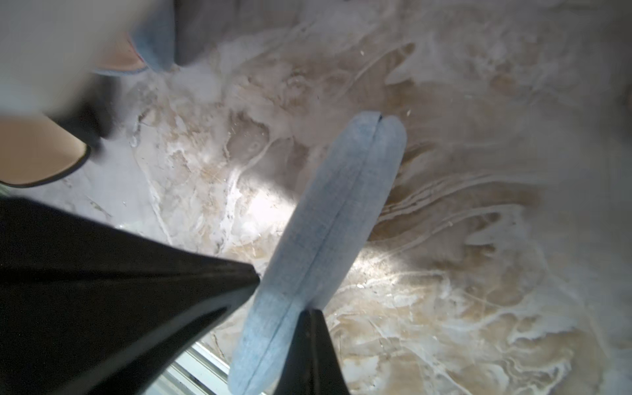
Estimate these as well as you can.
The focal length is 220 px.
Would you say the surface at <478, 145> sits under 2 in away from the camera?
No
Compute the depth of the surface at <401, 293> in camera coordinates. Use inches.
About 5.5 in
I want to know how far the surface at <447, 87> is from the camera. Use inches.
About 4.5 in
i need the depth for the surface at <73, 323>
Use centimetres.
About 4.2 cm
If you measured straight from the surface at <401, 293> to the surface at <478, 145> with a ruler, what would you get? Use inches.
About 3.5 in
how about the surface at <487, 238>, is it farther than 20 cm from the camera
No
